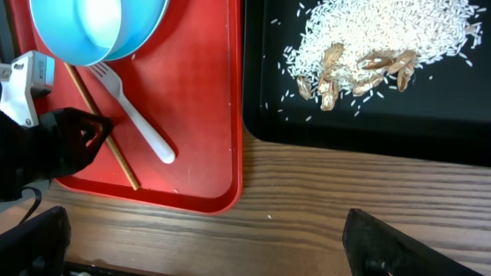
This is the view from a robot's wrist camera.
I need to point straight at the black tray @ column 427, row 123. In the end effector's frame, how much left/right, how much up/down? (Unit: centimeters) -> To center the black tray @ column 427, row 123 on the tool axis, the gripper moves 19.6 cm to the right and 3.9 cm down.
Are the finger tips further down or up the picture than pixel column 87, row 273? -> The finger tips are further up in the picture.
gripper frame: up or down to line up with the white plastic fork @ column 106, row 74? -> You'd move down.
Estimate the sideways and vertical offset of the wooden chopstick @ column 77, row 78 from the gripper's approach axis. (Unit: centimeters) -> The gripper should go 16.9 cm to the left and 3.8 cm down.
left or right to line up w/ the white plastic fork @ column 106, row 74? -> For the white plastic fork @ column 106, row 74, it's left.
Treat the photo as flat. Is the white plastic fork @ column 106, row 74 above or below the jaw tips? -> The white plastic fork @ column 106, row 74 appears above the jaw tips in the photo.
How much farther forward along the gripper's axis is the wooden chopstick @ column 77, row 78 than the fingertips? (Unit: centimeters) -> I'd say 28.3 cm.
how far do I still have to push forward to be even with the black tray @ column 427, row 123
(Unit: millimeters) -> Still 157 mm.
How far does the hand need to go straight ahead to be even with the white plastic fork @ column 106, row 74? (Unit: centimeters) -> Still 26.8 cm.
